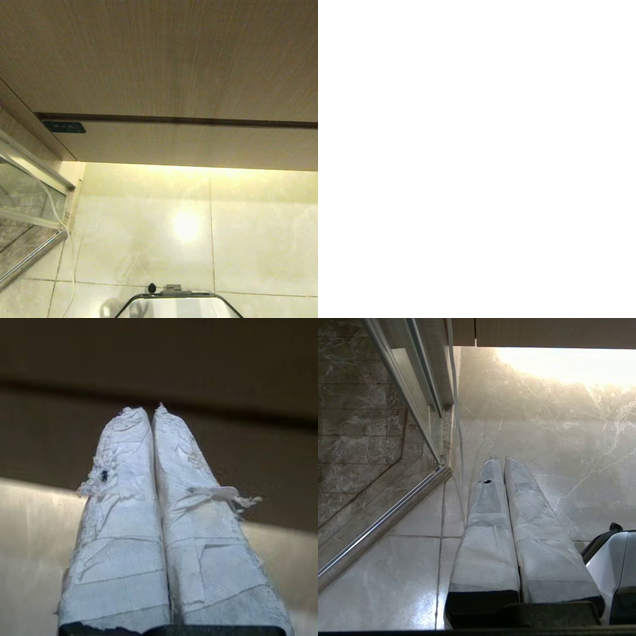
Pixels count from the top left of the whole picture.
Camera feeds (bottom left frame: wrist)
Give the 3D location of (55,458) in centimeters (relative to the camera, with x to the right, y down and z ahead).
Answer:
(-18.2, -3.3, 72.5)

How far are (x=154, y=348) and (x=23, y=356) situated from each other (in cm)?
18.0

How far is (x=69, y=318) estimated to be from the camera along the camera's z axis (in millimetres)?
477

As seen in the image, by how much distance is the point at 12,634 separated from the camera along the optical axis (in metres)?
0.860

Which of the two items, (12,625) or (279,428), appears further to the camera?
(12,625)

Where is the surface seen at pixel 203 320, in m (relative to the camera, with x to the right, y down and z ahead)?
(0.048, -0.168, 0.453)

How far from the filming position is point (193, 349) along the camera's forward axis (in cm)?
48.8

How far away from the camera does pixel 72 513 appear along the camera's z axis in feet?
3.336

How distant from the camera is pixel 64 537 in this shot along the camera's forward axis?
98.2cm

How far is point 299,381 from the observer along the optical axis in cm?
50.5

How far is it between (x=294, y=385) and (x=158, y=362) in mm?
163

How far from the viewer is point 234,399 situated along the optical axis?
54.7cm

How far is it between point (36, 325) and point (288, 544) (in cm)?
74.6

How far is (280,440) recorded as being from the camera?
59.6cm

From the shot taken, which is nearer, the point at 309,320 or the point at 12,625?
the point at 309,320

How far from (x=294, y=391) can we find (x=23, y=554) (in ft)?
2.303

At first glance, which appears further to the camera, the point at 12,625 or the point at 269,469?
the point at 12,625
